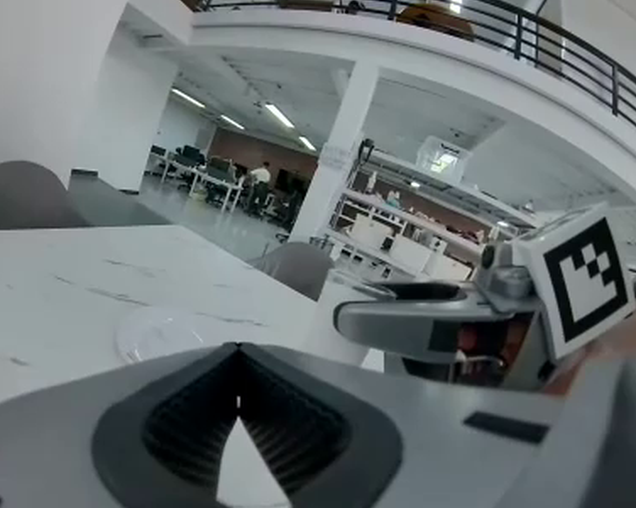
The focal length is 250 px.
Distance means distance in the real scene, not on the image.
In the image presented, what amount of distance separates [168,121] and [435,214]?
19.216 feet

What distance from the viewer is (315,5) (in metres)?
2.262

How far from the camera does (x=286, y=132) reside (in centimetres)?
445.0

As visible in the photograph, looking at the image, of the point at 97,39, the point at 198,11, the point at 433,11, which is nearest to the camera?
the point at 97,39

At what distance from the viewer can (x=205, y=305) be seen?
431 millimetres

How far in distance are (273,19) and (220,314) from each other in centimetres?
310.1

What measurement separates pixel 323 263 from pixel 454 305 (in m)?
0.921

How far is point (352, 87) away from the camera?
2153mm

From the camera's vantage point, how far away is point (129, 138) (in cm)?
331.9

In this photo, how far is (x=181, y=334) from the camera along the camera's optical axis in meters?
0.331

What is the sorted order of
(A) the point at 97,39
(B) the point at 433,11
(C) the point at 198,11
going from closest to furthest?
(A) the point at 97,39
(B) the point at 433,11
(C) the point at 198,11

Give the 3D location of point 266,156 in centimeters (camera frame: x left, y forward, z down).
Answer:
(95.0, 473.2, -191.3)

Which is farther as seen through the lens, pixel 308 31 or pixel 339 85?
pixel 339 85

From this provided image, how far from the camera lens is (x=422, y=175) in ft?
7.843

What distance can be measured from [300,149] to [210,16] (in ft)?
9.096

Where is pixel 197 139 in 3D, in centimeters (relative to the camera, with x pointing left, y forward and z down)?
(233.4, 437.5, -230.0)

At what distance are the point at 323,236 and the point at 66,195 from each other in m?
2.184

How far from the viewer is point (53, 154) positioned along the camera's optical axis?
723 millimetres

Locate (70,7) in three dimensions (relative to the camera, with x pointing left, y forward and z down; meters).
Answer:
(0.977, 0.437, -1.069)

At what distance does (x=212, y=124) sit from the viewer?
172.56 inches

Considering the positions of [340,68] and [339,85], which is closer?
[340,68]

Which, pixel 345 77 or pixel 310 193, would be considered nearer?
pixel 310 193

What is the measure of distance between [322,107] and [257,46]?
2.018 m
